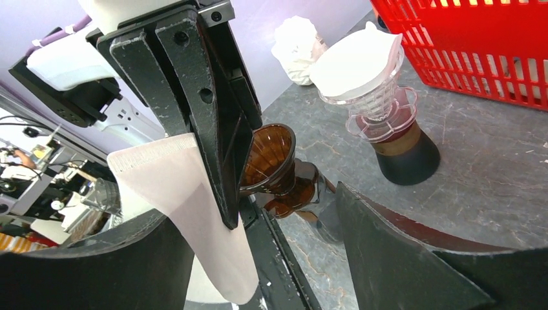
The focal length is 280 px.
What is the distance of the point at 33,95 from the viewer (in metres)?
0.68

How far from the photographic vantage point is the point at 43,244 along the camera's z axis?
3784 millimetres

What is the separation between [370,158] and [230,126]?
1.245 ft

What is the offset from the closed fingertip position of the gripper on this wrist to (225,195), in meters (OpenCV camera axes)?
(-0.026, 0.006, 0.014)

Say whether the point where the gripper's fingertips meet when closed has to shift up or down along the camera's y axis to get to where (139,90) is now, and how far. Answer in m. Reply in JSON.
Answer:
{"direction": "up", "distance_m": 0.054}

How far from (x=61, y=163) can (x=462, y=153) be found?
0.94m

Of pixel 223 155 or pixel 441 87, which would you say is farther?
pixel 441 87

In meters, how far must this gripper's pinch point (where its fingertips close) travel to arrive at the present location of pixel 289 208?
0.22

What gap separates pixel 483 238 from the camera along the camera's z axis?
1.107ft

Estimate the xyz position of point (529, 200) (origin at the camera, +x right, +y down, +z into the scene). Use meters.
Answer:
(0.309, 0.054, 0.332)

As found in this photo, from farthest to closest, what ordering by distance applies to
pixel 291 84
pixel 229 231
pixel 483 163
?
pixel 291 84 > pixel 483 163 > pixel 229 231

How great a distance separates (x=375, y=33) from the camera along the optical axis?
30.3 centimetres

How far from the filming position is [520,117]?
0.39 metres

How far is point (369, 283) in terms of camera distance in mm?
98

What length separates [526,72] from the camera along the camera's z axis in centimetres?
33.1

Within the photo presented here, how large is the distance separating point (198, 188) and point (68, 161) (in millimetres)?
828

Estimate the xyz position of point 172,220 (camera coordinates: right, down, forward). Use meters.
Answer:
(-0.037, 0.024, 0.102)

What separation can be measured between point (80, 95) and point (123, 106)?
6.5 cm

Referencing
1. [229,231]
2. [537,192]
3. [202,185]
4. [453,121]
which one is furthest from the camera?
[453,121]

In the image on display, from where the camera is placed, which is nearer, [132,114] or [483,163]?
[483,163]

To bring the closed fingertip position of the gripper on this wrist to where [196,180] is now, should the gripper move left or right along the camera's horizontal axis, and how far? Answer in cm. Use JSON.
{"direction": "left", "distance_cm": 3.8}

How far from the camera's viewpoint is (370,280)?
9.7 centimetres

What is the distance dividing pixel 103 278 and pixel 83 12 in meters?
0.79

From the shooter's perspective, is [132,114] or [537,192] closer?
[537,192]

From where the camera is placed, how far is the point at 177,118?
0.16m

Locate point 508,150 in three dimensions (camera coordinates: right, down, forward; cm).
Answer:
(32.1, -0.7, 37.5)

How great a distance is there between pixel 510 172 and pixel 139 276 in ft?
1.47
